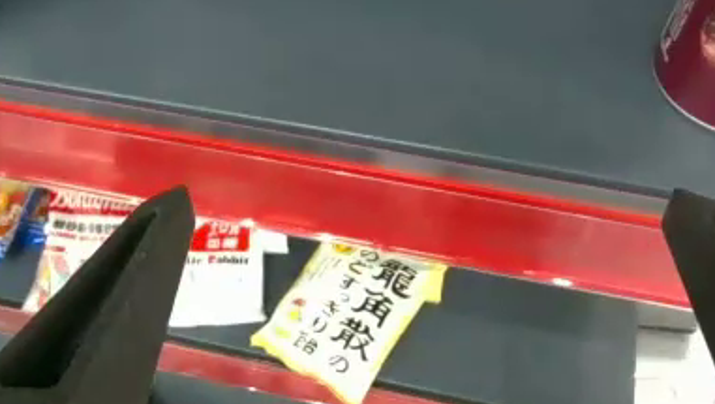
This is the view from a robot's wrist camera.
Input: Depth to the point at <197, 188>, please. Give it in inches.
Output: 10.2 inches
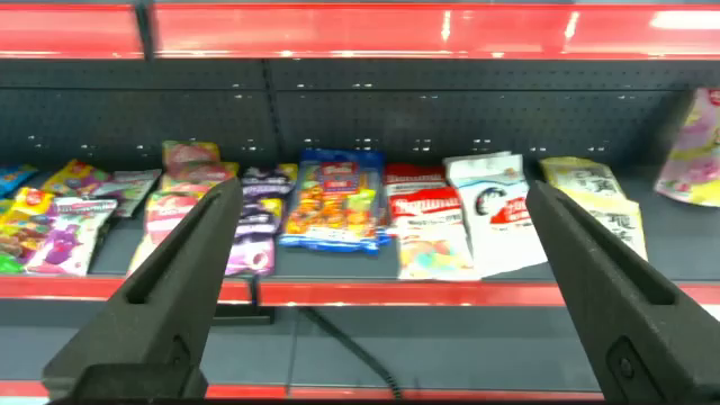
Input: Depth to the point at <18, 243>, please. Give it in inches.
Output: 24.8 inches
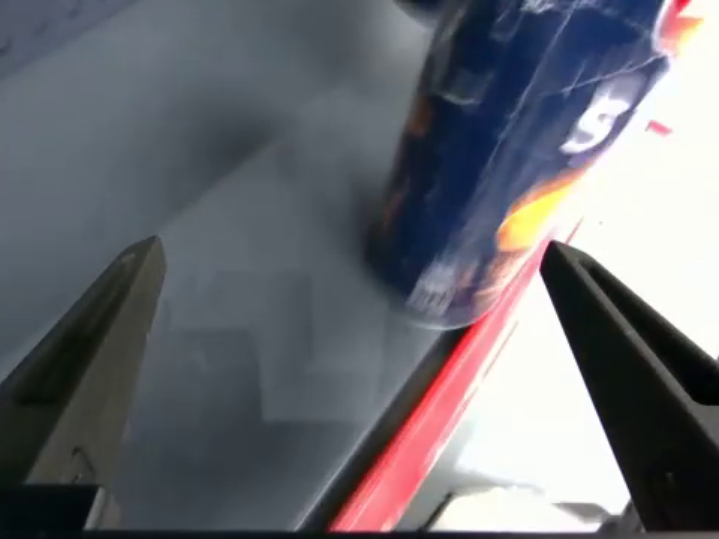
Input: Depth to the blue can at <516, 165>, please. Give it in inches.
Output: 5.6 inches
